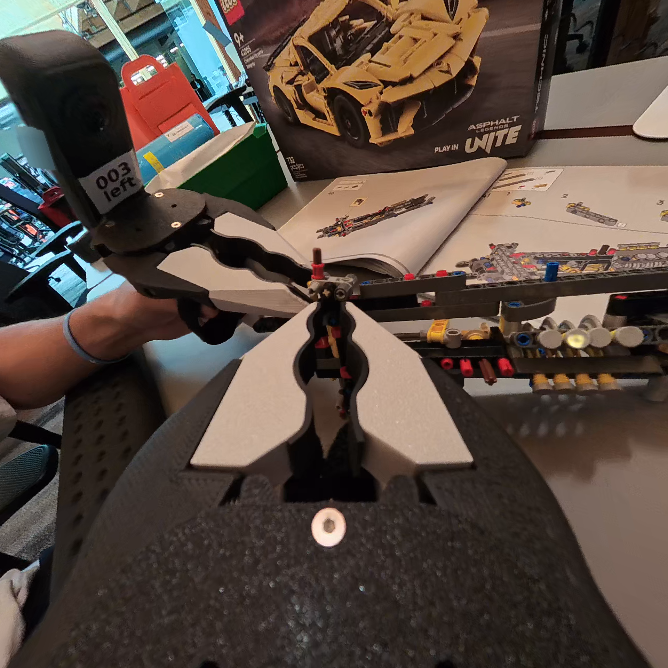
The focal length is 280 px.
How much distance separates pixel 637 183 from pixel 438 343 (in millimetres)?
243

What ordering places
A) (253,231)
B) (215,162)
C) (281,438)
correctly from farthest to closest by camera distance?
(215,162) → (253,231) → (281,438)

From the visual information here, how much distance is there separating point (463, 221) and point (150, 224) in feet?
0.879

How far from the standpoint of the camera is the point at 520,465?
63 mm

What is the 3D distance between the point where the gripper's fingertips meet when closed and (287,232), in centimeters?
31.2

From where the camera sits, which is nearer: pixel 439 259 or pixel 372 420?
pixel 372 420

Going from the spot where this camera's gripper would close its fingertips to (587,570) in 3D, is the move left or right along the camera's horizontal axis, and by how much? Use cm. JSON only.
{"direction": "right", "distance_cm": 4.4}

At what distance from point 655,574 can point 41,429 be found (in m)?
0.937

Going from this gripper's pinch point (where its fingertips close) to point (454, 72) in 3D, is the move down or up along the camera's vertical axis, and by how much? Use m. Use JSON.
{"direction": "up", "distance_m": 0.255}

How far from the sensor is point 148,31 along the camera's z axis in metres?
4.462

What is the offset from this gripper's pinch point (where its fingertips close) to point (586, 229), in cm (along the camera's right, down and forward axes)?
(19.7, -6.6, 6.5)

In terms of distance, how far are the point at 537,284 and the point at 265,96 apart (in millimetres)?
504

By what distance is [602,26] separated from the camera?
97.9cm

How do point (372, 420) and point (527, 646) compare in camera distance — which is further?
point (372, 420)

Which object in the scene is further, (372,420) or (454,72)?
(454,72)

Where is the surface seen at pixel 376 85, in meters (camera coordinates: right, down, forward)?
(0.052, -0.299, 0.337)

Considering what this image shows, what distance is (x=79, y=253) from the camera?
72.0cm

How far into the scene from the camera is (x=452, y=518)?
5.1 centimetres

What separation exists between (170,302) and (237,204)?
8.8 cm

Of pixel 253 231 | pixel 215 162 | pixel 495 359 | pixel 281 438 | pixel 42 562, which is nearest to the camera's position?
pixel 281 438

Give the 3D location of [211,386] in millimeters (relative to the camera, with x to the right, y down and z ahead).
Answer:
(-37, 16, 84)

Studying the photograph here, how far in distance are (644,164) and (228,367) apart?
370 mm

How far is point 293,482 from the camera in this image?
18.3cm

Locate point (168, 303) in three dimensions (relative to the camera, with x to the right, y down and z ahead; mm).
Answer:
(-125, -23, 212)

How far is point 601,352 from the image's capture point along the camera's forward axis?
125 millimetres

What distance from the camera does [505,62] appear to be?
0.264 metres

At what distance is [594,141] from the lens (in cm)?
28.3
